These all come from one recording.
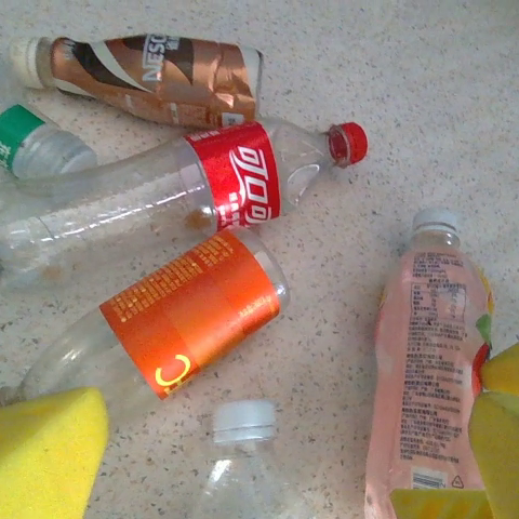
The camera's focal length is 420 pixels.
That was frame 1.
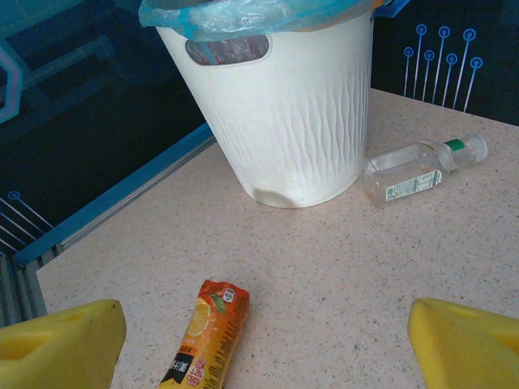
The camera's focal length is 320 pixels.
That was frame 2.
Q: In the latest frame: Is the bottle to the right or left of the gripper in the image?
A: right
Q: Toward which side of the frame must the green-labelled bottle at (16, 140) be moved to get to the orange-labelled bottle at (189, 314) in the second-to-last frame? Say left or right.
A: right
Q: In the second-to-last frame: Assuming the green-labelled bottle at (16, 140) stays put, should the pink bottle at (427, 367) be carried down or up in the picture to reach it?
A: up
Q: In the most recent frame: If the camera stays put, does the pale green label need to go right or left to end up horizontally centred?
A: left
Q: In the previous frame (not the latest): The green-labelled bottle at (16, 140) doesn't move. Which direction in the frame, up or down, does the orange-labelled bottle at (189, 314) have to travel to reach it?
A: up
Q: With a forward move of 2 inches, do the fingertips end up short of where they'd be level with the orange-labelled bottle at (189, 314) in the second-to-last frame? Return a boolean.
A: true
